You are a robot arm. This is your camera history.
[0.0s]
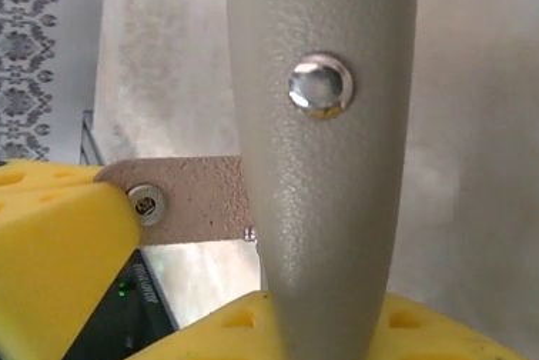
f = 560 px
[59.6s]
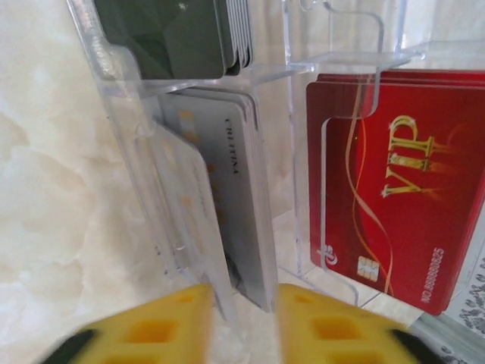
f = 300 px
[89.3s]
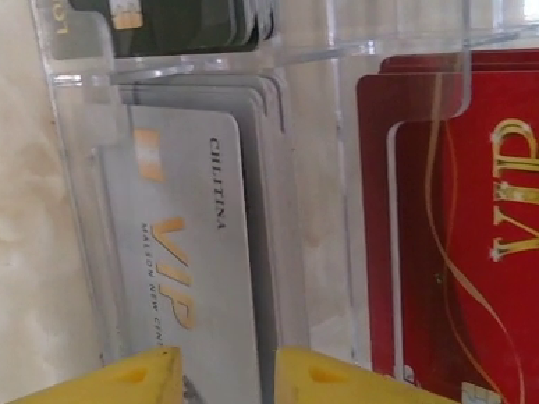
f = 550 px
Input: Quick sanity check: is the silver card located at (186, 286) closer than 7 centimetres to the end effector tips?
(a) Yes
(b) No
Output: (a) Yes
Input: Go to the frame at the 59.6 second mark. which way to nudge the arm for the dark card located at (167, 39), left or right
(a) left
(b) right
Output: (a) left
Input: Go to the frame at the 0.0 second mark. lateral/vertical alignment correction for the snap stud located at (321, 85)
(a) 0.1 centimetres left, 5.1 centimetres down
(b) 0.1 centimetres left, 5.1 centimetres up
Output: (b) 0.1 centimetres left, 5.1 centimetres up
